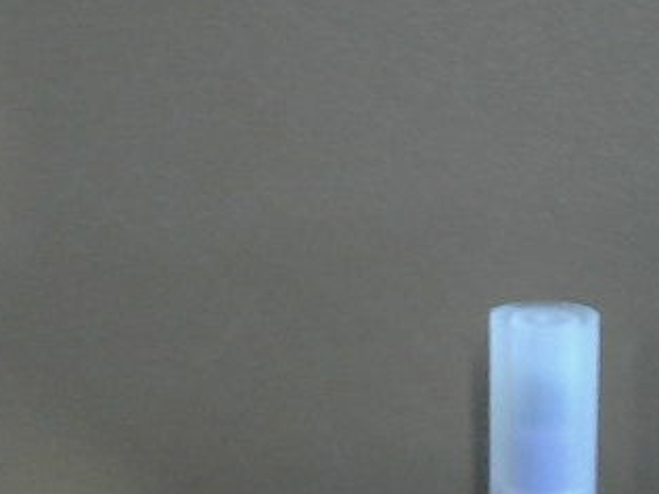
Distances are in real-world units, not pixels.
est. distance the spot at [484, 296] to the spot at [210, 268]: 5 cm
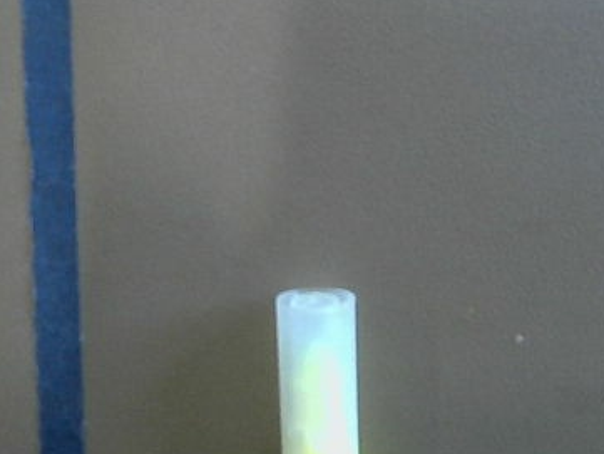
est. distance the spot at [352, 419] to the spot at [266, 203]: 5 cm
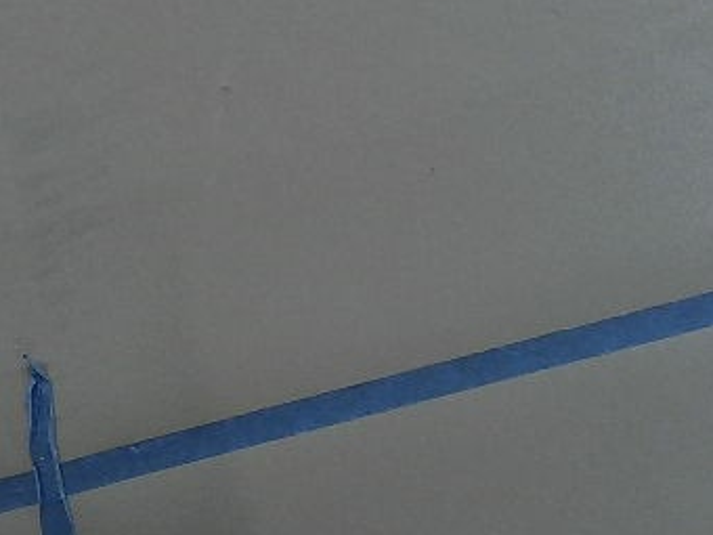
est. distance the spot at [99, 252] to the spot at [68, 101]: 5 cm
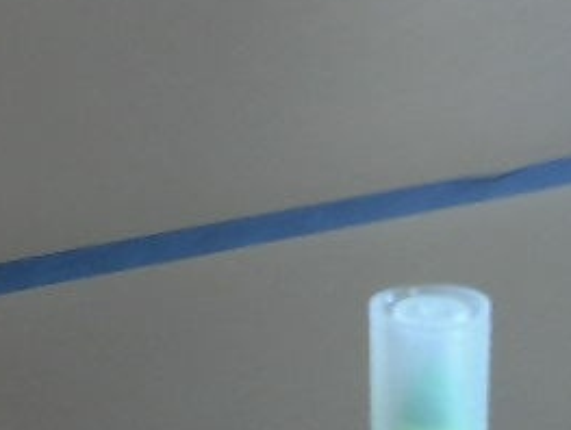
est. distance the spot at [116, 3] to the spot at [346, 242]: 10 cm
